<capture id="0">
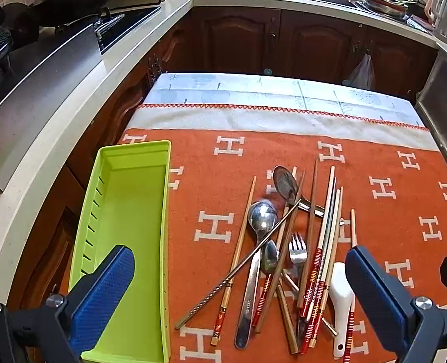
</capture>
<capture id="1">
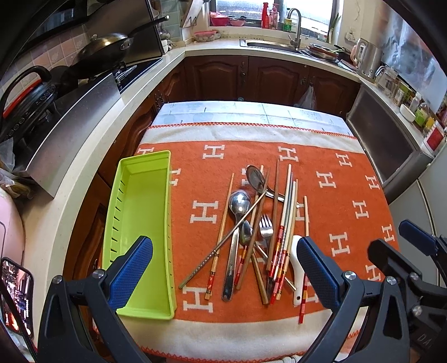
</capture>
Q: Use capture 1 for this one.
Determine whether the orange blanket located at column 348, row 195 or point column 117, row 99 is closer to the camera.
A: the orange blanket located at column 348, row 195
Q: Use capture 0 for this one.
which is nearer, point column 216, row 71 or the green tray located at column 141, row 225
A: the green tray located at column 141, row 225
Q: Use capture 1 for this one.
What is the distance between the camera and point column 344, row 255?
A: ~248 millimetres
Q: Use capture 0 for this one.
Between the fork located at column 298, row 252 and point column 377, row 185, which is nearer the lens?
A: the fork located at column 298, row 252
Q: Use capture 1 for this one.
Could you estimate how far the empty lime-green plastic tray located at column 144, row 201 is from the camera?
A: ~314 millimetres
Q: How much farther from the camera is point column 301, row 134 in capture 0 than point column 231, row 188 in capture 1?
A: 100 millimetres
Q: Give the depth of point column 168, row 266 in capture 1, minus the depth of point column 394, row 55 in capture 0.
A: -592 millimetres
